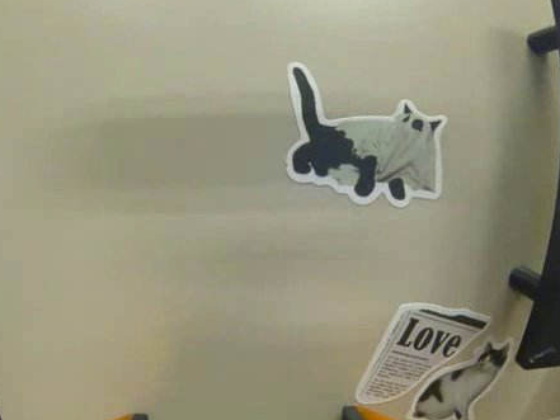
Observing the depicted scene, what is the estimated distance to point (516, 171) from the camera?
0.134m

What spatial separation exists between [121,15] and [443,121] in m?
0.115

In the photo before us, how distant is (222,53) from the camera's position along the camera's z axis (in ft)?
0.389

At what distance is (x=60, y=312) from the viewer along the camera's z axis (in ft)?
0.425

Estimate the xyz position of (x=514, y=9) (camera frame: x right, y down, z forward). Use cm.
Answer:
(9.5, -9.1, 12.3)

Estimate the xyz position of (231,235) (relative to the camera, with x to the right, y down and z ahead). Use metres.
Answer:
(-0.015, 0.009, 0.129)

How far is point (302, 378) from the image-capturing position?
14.2cm

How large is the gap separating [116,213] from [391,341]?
11.2 centimetres

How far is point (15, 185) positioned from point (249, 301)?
95 millimetres

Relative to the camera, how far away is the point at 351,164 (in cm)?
12.8

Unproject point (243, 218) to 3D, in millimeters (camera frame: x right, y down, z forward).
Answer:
(-12, 3, 129)

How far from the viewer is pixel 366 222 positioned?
132mm

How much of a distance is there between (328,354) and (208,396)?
0.165 feet

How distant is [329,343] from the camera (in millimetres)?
139

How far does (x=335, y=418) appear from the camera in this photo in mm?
147

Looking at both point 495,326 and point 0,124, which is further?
point 495,326

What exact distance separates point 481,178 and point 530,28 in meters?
0.076

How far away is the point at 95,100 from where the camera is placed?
4.64 inches

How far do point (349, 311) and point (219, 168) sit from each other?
7.2 cm
